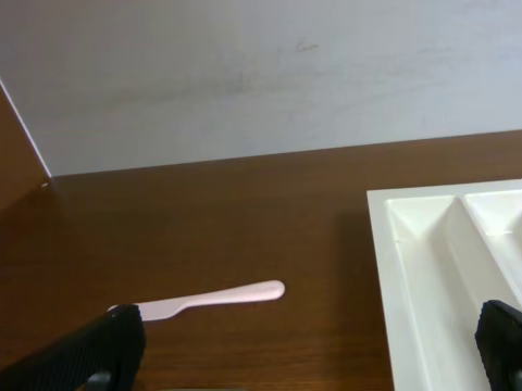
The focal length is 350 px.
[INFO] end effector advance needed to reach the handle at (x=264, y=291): 19 centimeters.
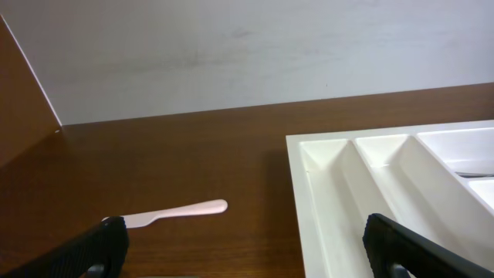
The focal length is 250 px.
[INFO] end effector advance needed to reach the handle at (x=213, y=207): 19 centimeters.
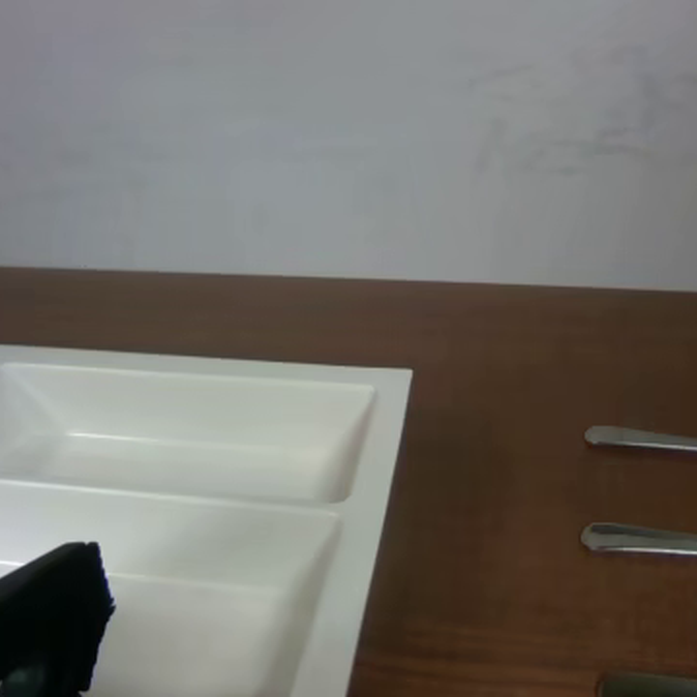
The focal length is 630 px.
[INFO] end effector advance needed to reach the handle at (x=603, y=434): 27 centimeters.
